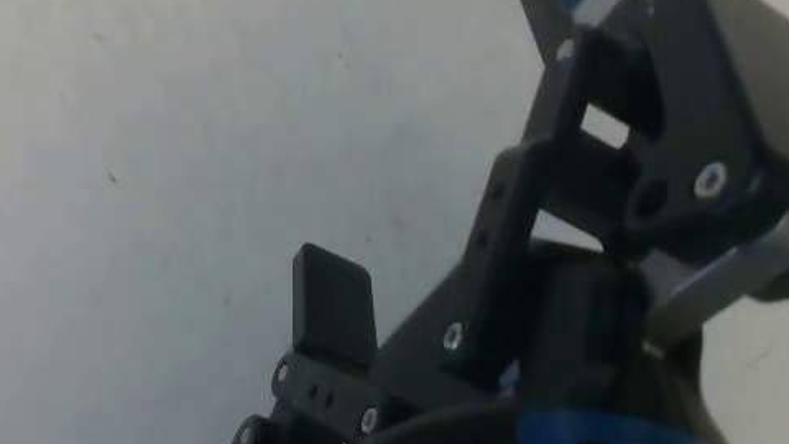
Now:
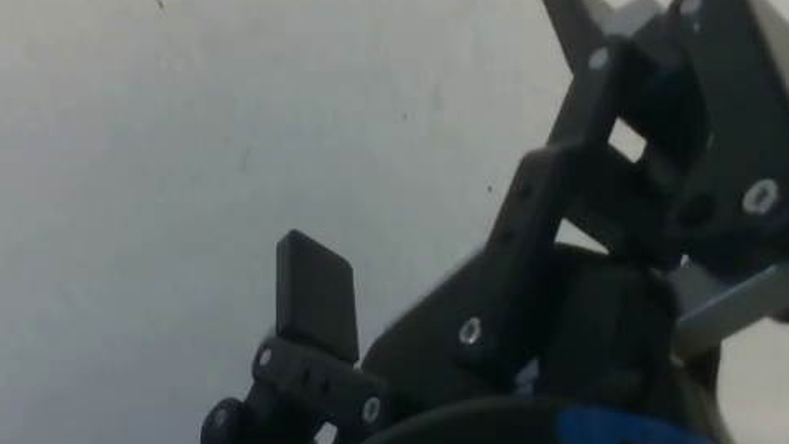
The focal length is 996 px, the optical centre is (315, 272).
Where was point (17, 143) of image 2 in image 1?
[17, 317]
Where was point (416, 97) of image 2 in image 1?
[376, 222]
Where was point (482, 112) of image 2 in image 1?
[444, 225]
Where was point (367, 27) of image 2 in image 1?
[311, 167]
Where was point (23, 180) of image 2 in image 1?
[31, 346]
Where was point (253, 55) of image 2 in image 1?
[210, 209]
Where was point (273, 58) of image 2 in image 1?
[230, 208]
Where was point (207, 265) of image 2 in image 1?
[218, 395]
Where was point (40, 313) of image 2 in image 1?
out of view
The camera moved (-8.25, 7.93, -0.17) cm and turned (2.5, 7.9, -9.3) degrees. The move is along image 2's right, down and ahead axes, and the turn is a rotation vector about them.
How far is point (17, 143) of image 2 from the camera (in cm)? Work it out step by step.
Match in image 1: (17, 317)
Lens distortion: small
Without the rotation = (17, 317) rotated by (-2.5, -7.9, 9.3) degrees = (-148, 301)
Parallax in x = -148 - 17 = -165 px
Pixels from centre = -148 - 315 = -463 px
Depth = (focal length · move right - pixels from centre · move ahead) / parallax = (996 · (-8.25) - (-463) · (-0.17)) / (-165) = (-8217 - 78.71) / (-165) = -8295.71 / (-165) = 50.3 cm
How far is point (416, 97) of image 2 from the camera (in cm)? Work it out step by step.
Match in image 1: (376, 222)
Lens distortion: small
Without the rotation = (376, 222) rotated by (-2.5, -7.9, 9.3) degrees = (243, 265)
Parallax in x = 243 - 416 = -173 px
Pixels from centre = 243 - 315 = -72 px
Depth = (focal length · move right - pixels from centre · move ahead) / parallax = (996 · (-8.25) - (-72) · (-0.17)) / (-173) = (-8217 - 12.24) / (-173) = -8229.24 / (-173) = 47.6 cm
